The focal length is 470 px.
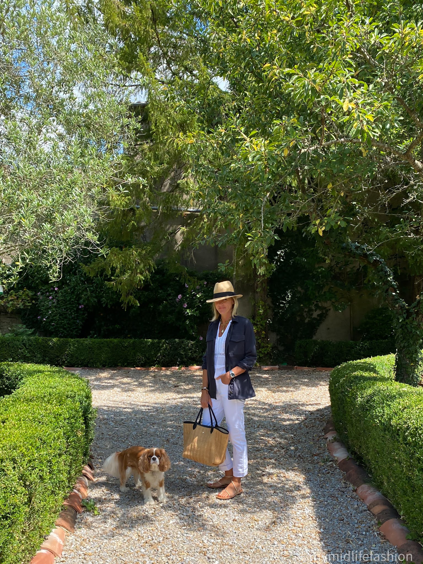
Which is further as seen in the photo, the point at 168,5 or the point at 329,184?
the point at 168,5

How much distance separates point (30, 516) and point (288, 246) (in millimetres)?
10065

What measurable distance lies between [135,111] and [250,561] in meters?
9.34

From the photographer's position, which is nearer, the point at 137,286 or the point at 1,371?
the point at 1,371

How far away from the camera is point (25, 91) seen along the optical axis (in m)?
6.15

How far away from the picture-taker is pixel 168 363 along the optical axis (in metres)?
11.7

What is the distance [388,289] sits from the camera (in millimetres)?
7234

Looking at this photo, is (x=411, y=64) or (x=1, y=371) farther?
(x=1, y=371)

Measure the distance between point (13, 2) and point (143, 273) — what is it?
17.8 feet

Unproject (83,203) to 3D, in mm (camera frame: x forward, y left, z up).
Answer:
(5184, 1416, 864)

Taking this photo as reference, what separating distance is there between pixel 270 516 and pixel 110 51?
8.21m

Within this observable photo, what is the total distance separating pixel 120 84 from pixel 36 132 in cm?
277

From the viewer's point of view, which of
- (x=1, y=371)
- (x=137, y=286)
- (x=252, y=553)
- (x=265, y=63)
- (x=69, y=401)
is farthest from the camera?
(x=137, y=286)

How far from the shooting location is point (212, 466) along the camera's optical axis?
465cm

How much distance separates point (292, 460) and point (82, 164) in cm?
426

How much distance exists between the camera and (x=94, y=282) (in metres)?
12.6

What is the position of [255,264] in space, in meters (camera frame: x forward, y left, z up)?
(11.30, -1.05, 0.41)

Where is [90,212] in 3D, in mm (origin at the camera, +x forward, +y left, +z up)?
(5090, 1313, 750)

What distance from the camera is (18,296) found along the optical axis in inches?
497

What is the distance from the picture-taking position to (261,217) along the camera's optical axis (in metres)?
4.91

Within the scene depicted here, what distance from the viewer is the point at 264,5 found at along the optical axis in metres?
5.40

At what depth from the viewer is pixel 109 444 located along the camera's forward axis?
608cm

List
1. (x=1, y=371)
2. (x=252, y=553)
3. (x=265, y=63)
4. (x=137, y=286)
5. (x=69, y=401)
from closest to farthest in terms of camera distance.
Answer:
(x=252, y=553) → (x=69, y=401) → (x=265, y=63) → (x=1, y=371) → (x=137, y=286)
